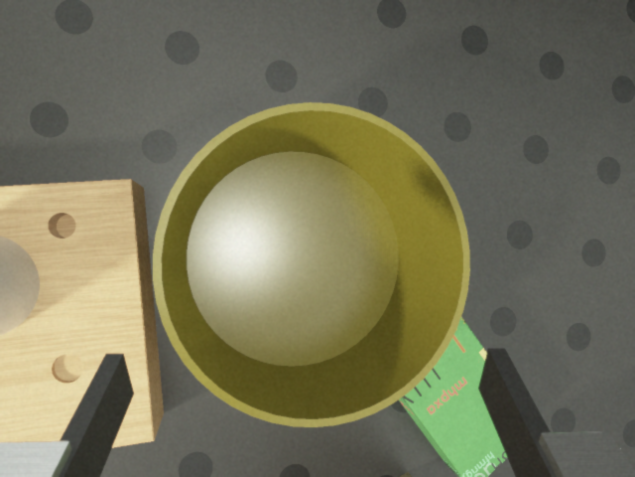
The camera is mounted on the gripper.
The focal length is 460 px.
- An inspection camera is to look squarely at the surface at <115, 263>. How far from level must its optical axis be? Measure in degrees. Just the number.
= 90
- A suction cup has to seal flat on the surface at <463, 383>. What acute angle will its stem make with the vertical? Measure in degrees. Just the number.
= 0
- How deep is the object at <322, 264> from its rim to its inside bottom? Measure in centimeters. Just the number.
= 6.7
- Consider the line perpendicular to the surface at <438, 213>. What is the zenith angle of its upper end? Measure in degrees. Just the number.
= 89
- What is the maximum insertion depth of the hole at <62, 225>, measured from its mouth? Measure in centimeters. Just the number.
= 1.1
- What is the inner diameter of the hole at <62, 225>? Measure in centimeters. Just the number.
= 1.2
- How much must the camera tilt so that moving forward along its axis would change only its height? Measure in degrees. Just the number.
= 11
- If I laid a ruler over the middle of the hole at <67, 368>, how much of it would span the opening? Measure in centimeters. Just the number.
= 1.3
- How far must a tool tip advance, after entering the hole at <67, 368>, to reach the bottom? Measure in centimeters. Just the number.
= 0.3
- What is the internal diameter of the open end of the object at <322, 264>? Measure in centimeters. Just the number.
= 13.0
